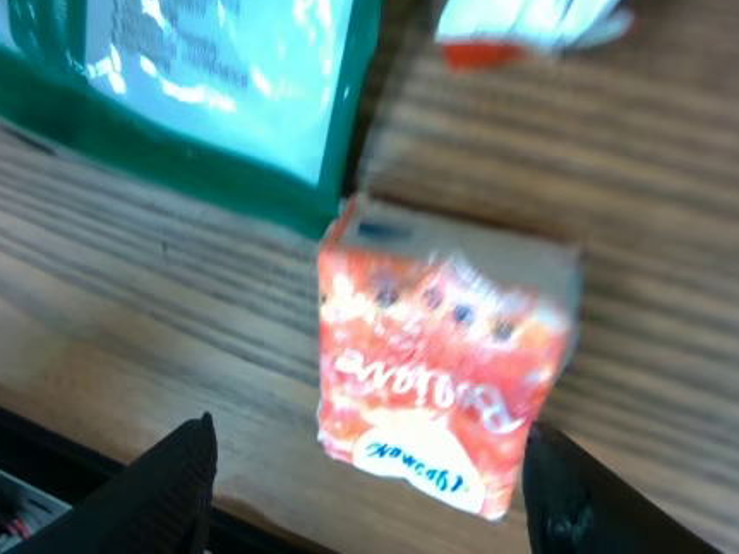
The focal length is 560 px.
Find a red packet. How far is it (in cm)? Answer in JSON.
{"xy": [448, 294], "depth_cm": 11.0}
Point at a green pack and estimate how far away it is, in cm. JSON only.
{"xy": [170, 50], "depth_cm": 11.8}
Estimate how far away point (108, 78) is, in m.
0.128
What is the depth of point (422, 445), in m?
0.139
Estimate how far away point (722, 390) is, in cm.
12.7
